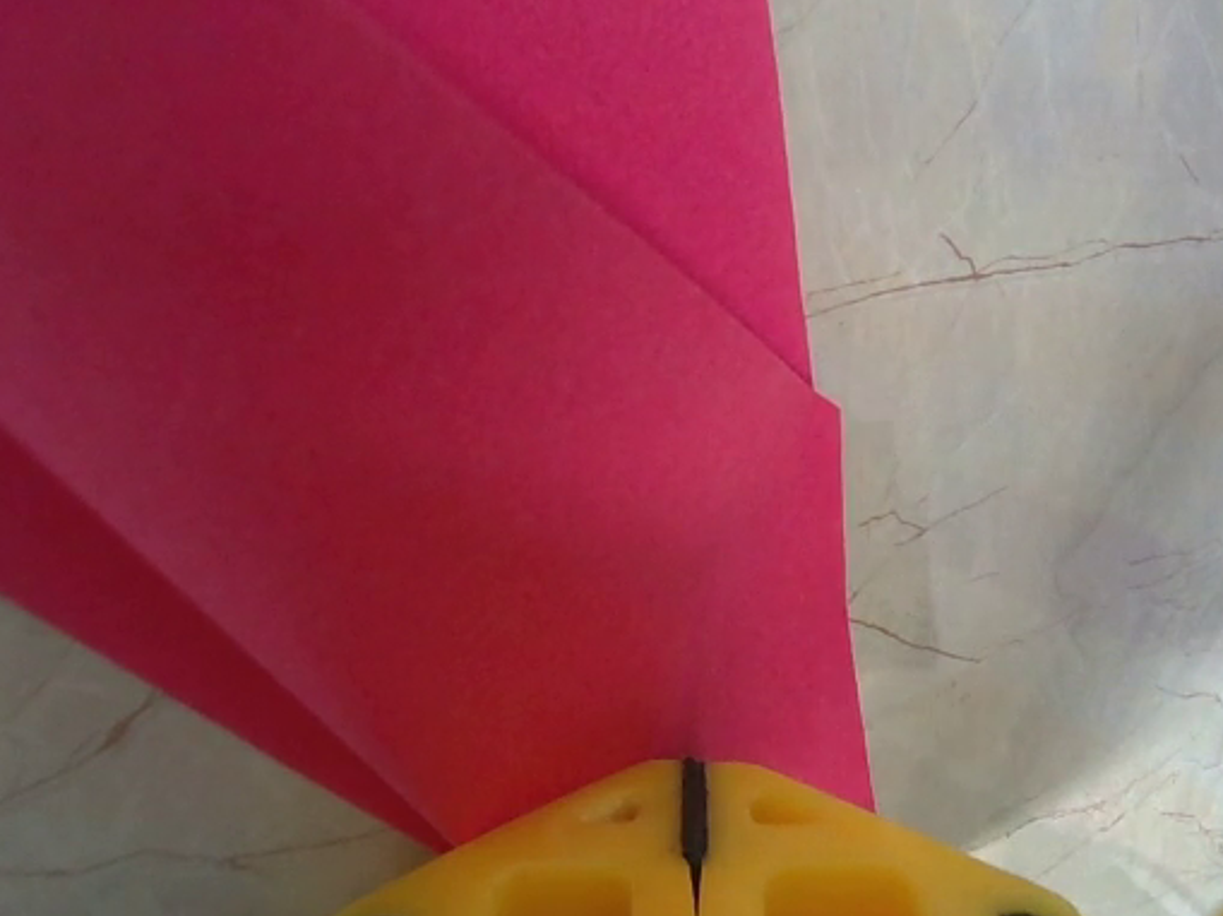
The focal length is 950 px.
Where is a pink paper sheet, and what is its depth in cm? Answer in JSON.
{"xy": [409, 414], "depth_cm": 6.8}
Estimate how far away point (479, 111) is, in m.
0.066
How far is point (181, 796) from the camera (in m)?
0.065
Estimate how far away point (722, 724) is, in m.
0.095
